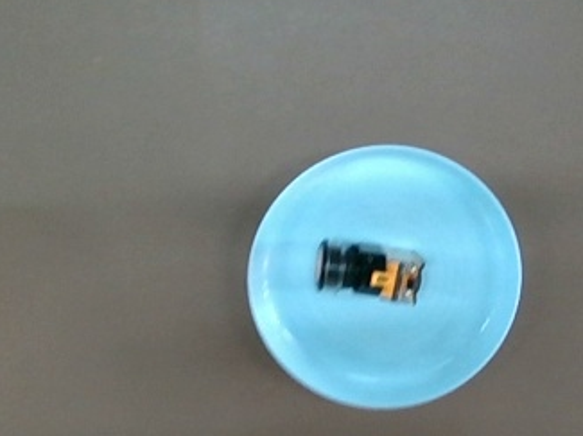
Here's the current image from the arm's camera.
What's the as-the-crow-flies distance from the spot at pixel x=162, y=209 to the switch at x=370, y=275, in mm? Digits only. 150
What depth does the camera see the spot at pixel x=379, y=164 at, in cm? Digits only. 46.7
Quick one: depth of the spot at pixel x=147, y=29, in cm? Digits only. 46.4
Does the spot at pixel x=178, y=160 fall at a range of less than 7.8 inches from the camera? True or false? false
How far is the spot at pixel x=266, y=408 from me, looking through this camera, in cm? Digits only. 51.1
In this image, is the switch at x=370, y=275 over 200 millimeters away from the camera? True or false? true
